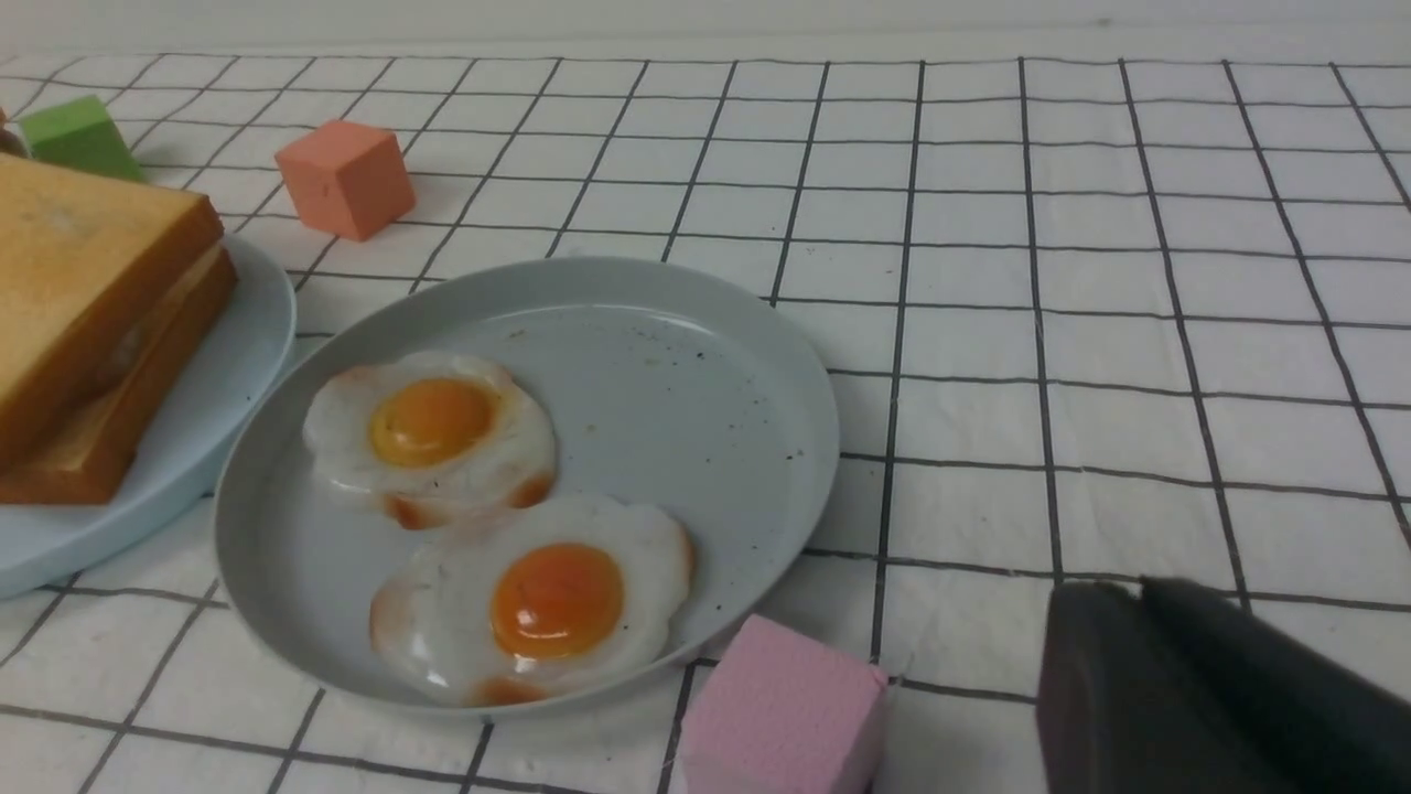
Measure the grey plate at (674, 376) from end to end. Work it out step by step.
Physical span ≈ 18.8 cm
Edges: (229, 599), (828, 378)
Apparent span = √((828 − 229)² + (599 − 378)²) = 638 px
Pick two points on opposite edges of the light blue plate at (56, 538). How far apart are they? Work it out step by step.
Physical span ≈ 13.9 cm
Edges: (27, 590), (288, 281)
Apparent span = √((288 − 27)² + (590 − 281)²) = 404 px
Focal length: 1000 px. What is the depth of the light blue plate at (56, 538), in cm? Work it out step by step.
Distance from the camera = focal length × physical span / apparent span = 1000 × 13.9 / 404 = 34.4 cm
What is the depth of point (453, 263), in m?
0.411
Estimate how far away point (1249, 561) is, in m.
0.278
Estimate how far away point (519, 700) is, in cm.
26.0
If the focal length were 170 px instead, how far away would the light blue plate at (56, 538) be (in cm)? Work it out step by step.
Distance from the camera = focal length × physical span / apparent span = 170 × 13.9 / 404 = 5.8 cm
